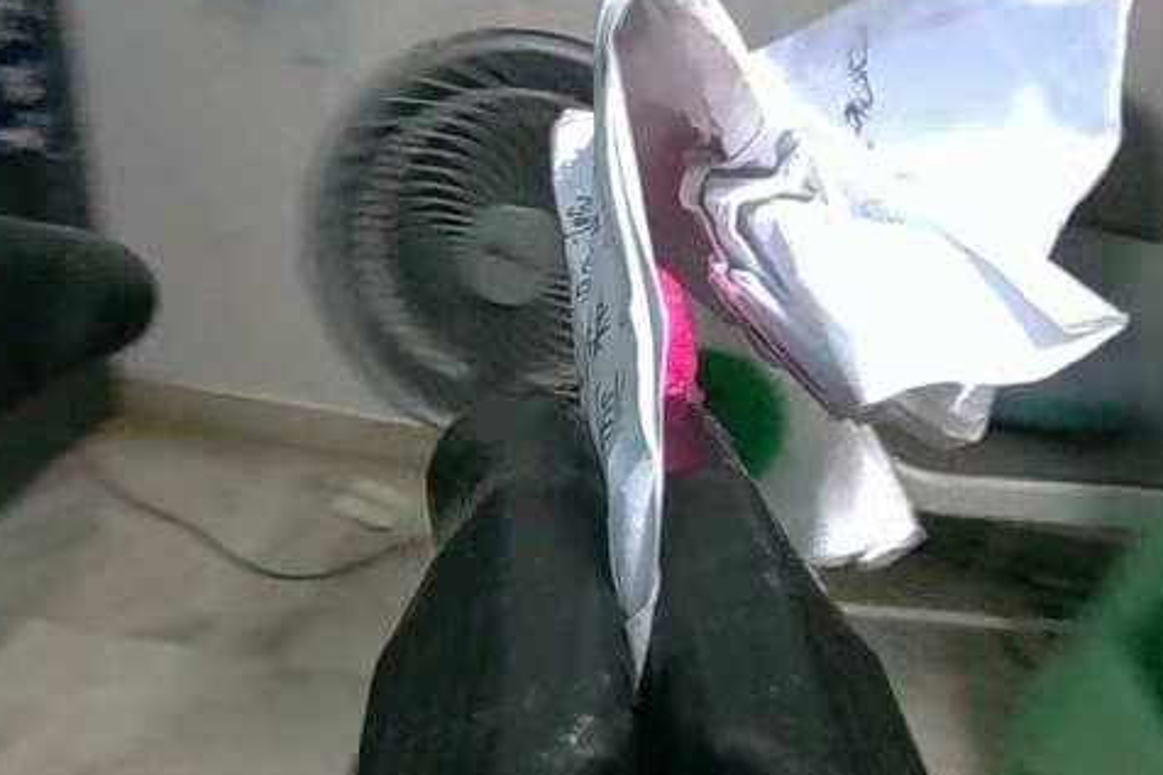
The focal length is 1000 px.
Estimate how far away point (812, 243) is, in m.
0.099
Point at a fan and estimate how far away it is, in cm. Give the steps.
Position in the image: (436, 243)
Edge pixels: (434, 424), (458, 38)
Size in pixels = √((458 − 434)² + (424 − 38)²) = 387 px
Real size ≈ 24.2 cm
Distance = focal length × real size ÷ size in pixels = 1000 × 24.2 ÷ 387 = 62.5 cm
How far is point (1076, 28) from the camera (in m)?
0.104
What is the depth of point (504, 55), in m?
0.599
